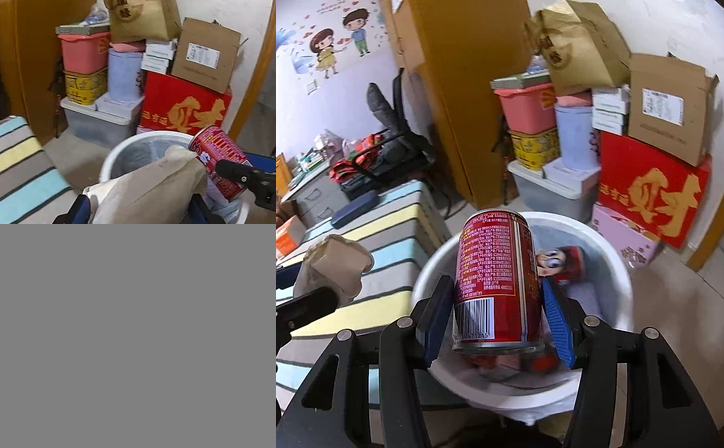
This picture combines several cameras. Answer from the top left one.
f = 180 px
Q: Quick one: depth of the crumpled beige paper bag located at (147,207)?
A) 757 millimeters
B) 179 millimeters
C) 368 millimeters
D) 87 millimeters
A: D)
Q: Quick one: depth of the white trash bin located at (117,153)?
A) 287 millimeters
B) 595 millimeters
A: A)
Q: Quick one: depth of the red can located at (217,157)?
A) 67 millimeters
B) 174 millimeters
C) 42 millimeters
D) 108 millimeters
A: B)
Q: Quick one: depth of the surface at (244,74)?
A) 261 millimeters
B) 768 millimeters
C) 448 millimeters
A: B)
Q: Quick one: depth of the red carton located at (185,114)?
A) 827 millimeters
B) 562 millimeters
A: A)
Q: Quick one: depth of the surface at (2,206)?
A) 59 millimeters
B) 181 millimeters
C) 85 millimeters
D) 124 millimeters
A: B)
